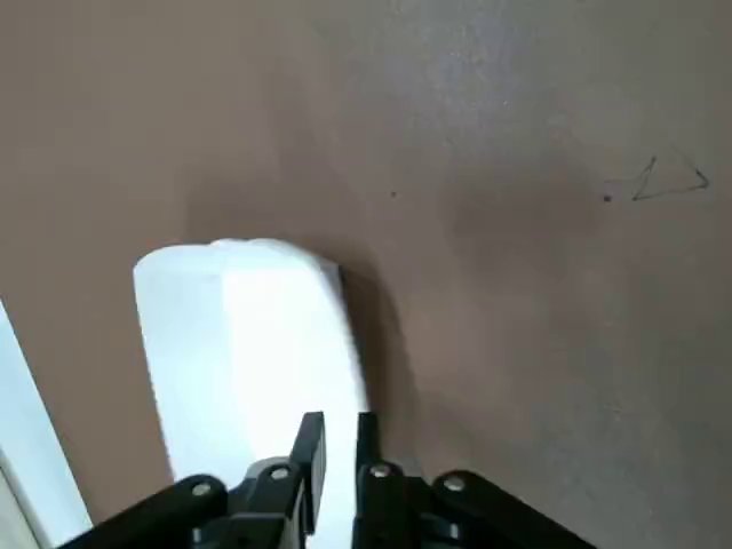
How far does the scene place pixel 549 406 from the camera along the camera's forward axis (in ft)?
0.591

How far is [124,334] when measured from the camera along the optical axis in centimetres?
27.6

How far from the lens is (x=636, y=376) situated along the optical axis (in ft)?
0.542

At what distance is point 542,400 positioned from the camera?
0.181 meters

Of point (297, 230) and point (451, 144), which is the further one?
point (297, 230)

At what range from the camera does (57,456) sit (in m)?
0.337

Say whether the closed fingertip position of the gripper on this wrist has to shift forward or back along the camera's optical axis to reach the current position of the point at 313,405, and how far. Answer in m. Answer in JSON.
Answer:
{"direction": "forward", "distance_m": 0.055}

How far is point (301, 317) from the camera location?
20.5cm

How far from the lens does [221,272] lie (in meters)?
0.212

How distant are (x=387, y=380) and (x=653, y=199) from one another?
129mm

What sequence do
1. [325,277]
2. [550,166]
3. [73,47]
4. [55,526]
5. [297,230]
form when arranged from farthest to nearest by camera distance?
[55,526] > [73,47] > [297,230] > [325,277] > [550,166]

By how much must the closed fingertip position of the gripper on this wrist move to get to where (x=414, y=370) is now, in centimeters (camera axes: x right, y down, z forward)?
(3.0, -1.2, 4.5)

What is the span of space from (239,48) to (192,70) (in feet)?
0.098

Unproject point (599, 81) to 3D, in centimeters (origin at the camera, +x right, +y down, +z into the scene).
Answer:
(8.0, -6.7, 15.1)

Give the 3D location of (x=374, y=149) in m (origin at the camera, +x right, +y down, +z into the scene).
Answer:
(0.003, -0.054, 0.188)

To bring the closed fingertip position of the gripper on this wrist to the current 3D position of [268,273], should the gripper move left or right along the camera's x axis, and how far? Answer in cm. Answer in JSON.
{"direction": "left", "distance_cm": 3.8}

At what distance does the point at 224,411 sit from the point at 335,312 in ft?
0.275

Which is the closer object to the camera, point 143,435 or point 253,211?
point 253,211

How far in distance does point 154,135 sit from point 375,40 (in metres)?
0.130

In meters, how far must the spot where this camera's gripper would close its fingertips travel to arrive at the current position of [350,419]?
0.051

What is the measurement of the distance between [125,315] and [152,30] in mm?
161

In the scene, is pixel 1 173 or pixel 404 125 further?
pixel 1 173

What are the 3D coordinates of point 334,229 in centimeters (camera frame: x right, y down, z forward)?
(-1.5, -2.2, 20.2)

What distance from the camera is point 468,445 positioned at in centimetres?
19.8

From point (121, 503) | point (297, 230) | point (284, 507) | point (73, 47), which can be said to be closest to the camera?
point (284, 507)

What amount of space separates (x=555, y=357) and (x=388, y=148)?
0.357ft

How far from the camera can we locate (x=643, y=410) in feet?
0.547
